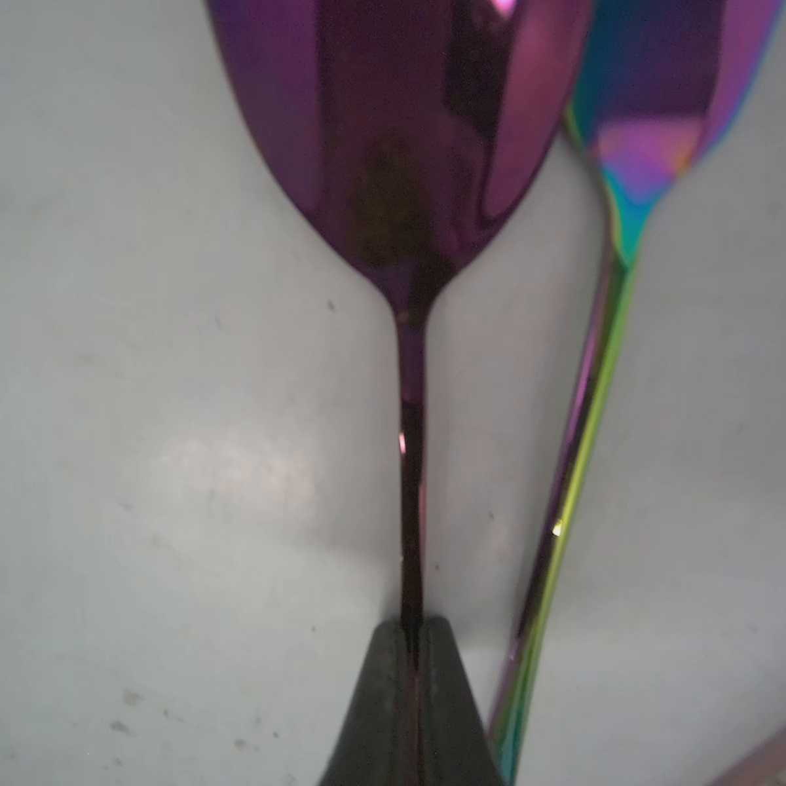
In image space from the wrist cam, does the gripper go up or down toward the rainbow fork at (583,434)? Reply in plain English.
The gripper, to aim squarely at the rainbow fork at (583,434), must move in the image up.

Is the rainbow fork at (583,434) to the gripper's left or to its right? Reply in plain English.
Horizontally, the rainbow fork at (583,434) is offset from the gripper to the right.

